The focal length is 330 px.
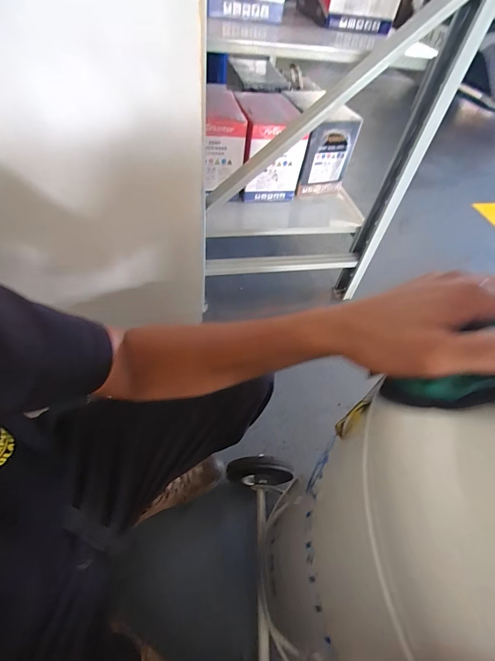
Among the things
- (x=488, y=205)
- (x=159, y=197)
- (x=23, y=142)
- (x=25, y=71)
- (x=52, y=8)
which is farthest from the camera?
(x=488, y=205)

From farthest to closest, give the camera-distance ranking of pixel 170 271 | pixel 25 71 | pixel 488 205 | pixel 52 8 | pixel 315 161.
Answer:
pixel 488 205 → pixel 315 161 → pixel 170 271 → pixel 25 71 → pixel 52 8

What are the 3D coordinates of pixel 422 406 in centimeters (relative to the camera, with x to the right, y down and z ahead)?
(10.8, 4.6, 20.2)

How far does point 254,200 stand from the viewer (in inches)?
43.31

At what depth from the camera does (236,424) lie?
51.8 cm

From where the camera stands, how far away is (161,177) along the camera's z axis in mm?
526

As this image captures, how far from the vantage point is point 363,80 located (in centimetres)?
70.9

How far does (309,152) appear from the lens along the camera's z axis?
41.79 inches

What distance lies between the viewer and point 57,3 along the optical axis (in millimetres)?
330

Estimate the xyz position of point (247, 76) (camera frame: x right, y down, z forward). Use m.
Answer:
(-0.001, -1.008, 1.306)

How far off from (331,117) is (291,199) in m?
0.261

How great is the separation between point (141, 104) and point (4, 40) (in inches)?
5.84

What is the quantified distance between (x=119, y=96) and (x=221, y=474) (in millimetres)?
752

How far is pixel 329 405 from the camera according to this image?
91.3 cm

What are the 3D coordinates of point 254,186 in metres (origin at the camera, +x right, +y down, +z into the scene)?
(0.022, -0.464, 1.058)

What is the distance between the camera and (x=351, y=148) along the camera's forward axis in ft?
3.651

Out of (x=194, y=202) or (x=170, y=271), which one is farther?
(x=170, y=271)

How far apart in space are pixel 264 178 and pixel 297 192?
0.162 m

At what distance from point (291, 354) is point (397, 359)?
87 mm

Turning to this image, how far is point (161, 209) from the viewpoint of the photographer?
1.827 feet

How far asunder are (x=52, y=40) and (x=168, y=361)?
0.376 m

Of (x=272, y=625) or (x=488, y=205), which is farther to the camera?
(x=488, y=205)

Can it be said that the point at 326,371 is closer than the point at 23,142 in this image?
No
